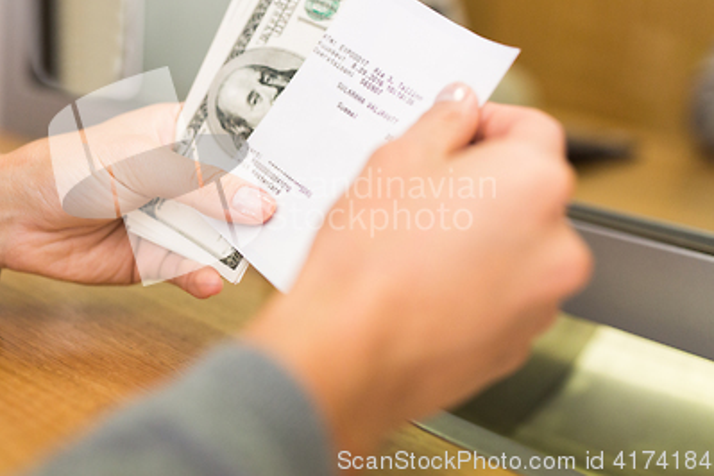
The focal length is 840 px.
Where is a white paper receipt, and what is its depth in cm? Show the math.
Pixel: (353, 113)
Opposite edges: (238, 249), (435, 13)
Size in the image = √((435 − 238)² + (249 − 13)²) = 307 px
Real size ≈ 11.8 cm
Depth = focal length × real size ÷ size in the image = 840 × 11.8 ÷ 307 = 32.3 cm
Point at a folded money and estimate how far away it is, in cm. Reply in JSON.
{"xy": [274, 43], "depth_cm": 37.2}
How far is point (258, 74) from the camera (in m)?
0.373
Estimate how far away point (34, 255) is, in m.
0.373
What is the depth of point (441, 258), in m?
0.230
